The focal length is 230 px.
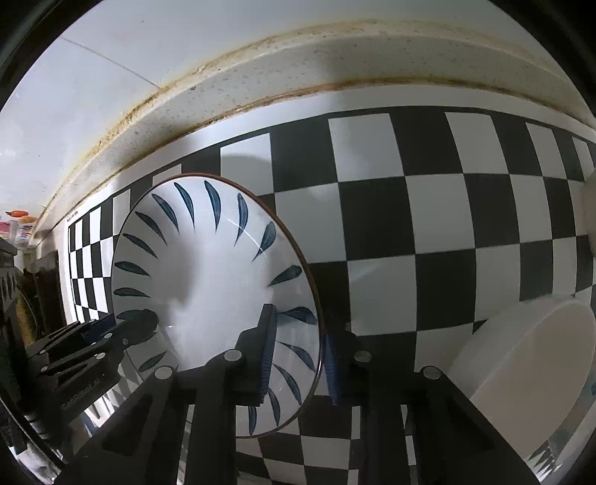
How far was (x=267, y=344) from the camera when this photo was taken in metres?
0.092

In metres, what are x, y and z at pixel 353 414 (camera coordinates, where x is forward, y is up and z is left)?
(0.132, -0.115, -0.040)

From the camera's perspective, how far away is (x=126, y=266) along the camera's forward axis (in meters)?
0.154

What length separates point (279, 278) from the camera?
5.21 inches

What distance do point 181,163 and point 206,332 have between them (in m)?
0.137

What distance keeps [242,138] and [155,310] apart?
0.158 m

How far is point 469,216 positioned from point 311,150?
0.105m

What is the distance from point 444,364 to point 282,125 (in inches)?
7.50

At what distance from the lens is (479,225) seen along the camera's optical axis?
0.107 m

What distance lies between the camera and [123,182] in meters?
0.192

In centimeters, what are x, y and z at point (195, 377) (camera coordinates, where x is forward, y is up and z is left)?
(6.8, -4.5, 3.7)

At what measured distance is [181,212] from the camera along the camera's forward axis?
14.3 centimetres

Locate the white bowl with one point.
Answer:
(536,358)

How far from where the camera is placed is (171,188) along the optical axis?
130mm

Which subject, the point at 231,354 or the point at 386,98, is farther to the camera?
the point at 386,98

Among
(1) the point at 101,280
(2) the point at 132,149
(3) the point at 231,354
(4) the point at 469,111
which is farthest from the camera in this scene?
(1) the point at 101,280

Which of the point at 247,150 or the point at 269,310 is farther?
the point at 247,150

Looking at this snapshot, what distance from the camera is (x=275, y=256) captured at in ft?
0.429
